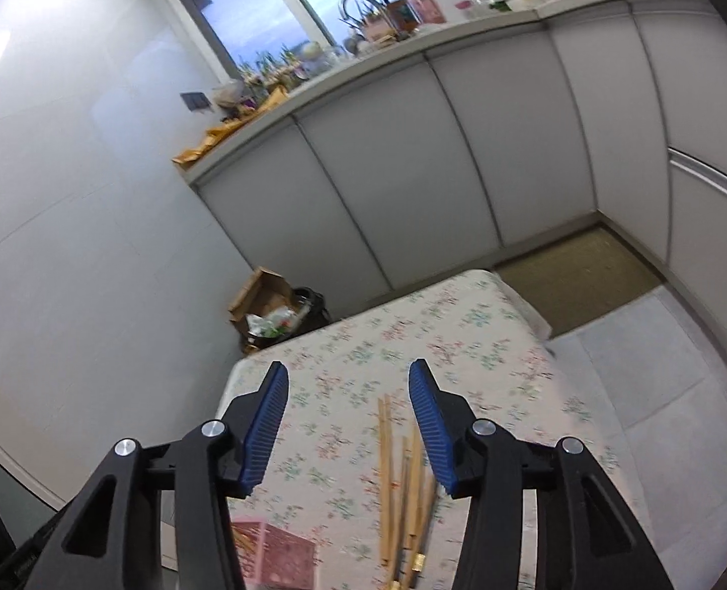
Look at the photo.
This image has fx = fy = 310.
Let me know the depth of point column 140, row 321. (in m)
0.562 m

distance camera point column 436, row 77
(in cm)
66.0 cm

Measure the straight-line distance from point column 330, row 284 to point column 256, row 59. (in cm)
113.1 cm

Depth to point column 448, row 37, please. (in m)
0.575 m

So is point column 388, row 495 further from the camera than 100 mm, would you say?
Yes

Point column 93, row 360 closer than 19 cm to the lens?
No

